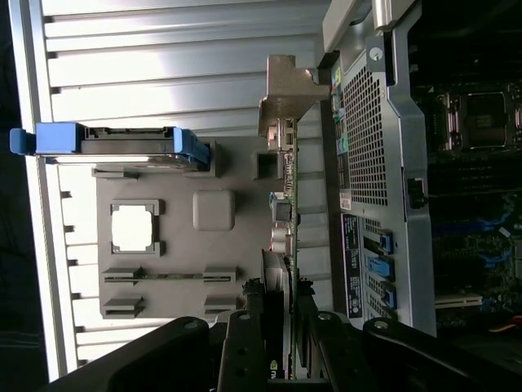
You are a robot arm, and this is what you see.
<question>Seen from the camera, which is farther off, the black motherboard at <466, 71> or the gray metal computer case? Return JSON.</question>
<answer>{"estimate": "black motherboard"}</answer>
